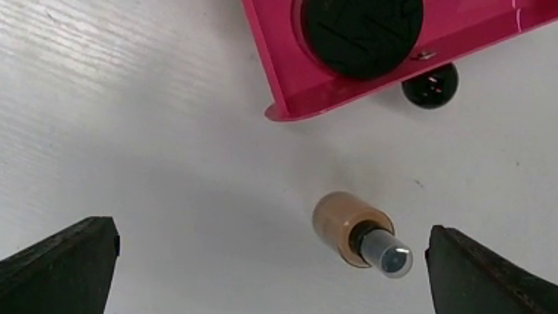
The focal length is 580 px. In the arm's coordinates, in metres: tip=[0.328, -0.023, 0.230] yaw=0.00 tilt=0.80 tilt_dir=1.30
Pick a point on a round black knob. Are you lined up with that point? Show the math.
Round black knob: pixel (431, 89)
Spot straight below the gripper: (189, 157)
Offset right in the image ≈ 0.118 m
Offset up in the image ≈ 0.041 m
Image right, in the arm's axes = (cos(yaw), sin(yaw)) = (cos(0.00), sin(0.00)) = (1.000, 0.000)
Image up, in the arm's axes = (-sin(yaw), cos(yaw)) = (0.000, 1.000)
Move = offset right × image right + offset up × image up = 0.118 × (1.000, 0.000) + 0.041 × (0.000, 1.000) = (0.118, 0.041) m
Target = tip + move = (0.328, -0.023) + (0.118, 0.041) = (0.446, 0.018) m
Distance to move = √(0.118² + 0.041²) = 0.125 m
Lined up (within 0.02 m)? 0.125 ≥ 0.02, so no
